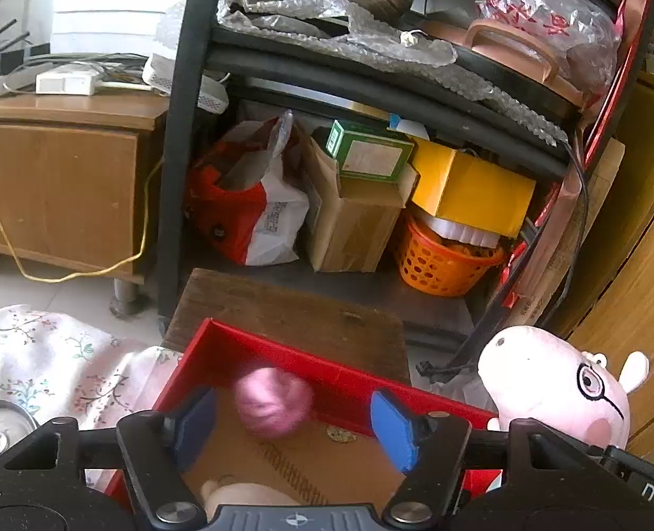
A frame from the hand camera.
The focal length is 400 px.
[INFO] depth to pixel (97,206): 508 mm
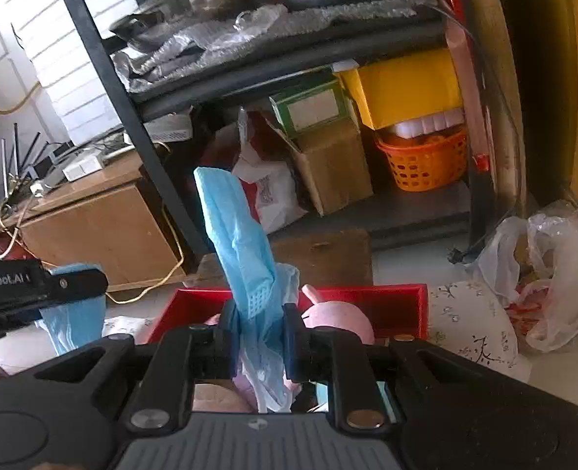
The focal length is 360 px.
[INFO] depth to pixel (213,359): 87 mm
